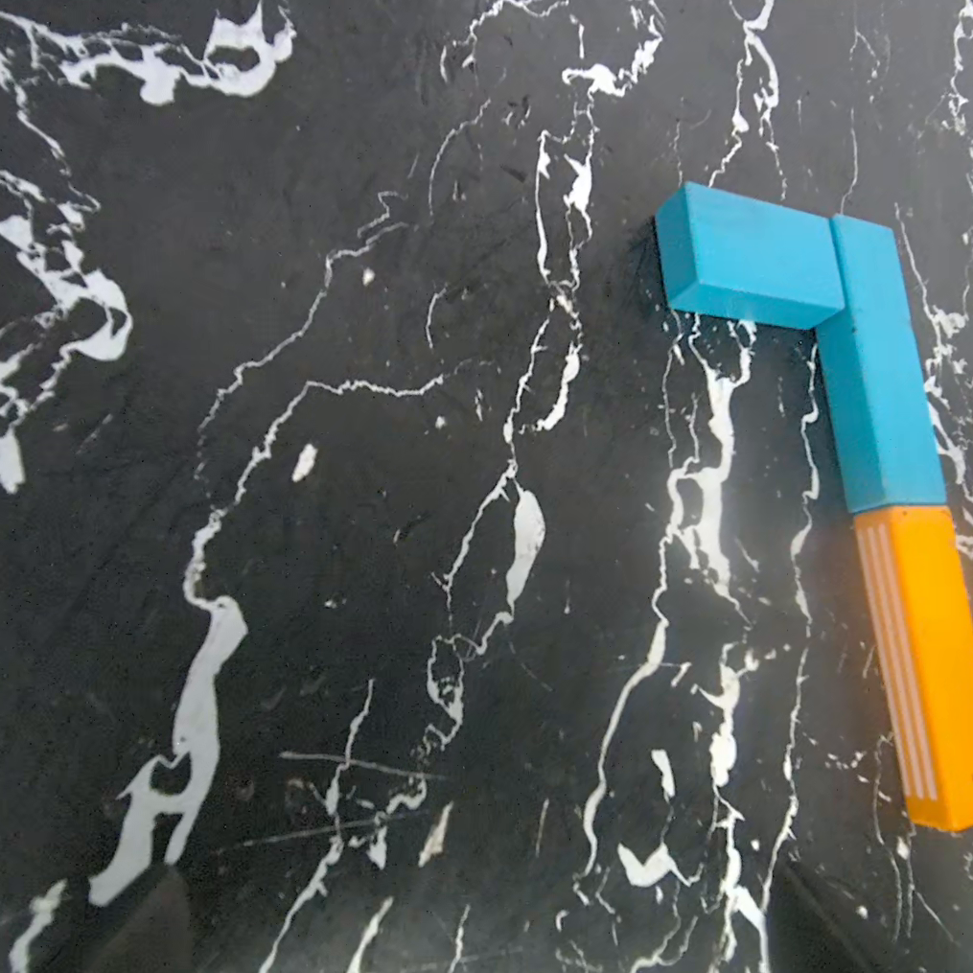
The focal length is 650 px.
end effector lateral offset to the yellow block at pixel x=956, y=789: right: 0.134 meters
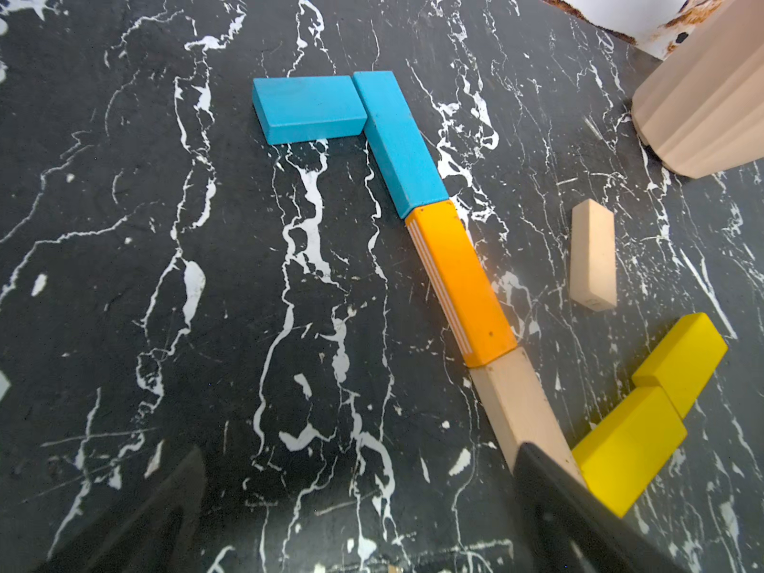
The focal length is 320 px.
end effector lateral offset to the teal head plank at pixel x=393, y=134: right: 0.020 meters
